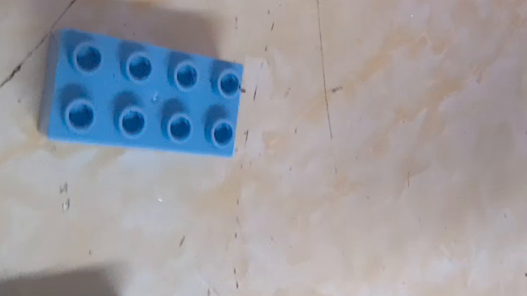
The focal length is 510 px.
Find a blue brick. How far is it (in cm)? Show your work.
Pixel: (137, 96)
Endpoints: (48, 83), (238, 106)
Size in pixels = sqrt((238 - 48)**2 + (106 - 83)**2) = 191 px
True size ~ 6.4 cm
Depth = focal length * true size / size in pixels = 510 * 6.4 / 191 = 17.1 cm
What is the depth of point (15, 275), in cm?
16.4
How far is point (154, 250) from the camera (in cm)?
18.8
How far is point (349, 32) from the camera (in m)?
0.23
